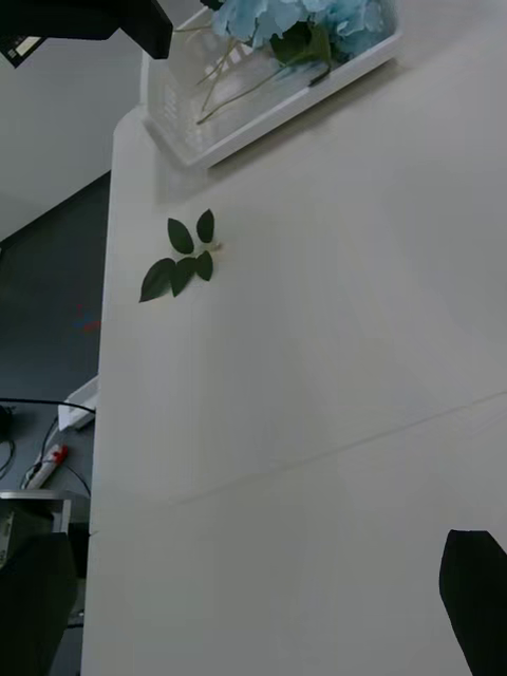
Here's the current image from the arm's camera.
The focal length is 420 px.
1. What depth does the camera see the blue flowers at column 306, row 18 at, in mm? Number only.
528
2. Tell me the distance from the viewpoint to the spot at column 195, row 218. Measure in mm. Number only.
607
3. In this image, which is closer: the spot at column 243, row 204 or the spot at column 461, row 344?
spot at column 461, row 344
